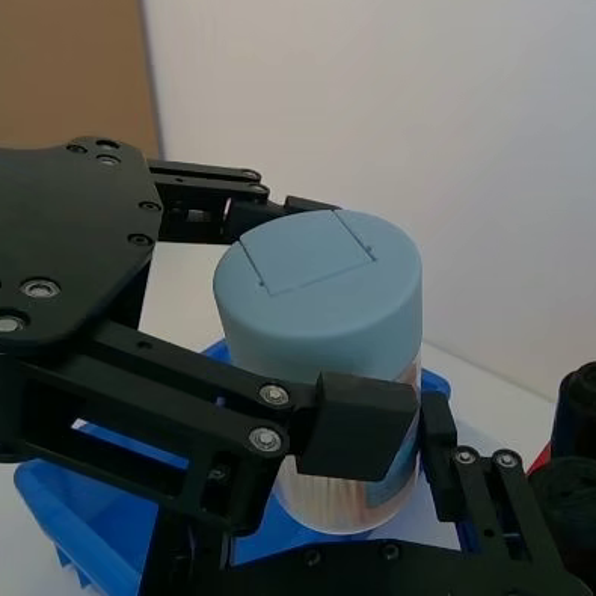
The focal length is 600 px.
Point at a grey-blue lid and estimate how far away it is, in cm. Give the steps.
Pixel: (319, 287)
Edge pixels: (216, 300), (420, 294)
Size in the image = √((420 − 216)² + (300 − 294)²) = 204 px
Actual size ≈ 4.5 cm
Distance = focal length × actual size ÷ size in the image = 600 × 4.5 ÷ 204 = 13.2 cm
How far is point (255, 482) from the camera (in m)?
0.099
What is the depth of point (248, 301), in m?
0.131
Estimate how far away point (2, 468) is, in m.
0.456
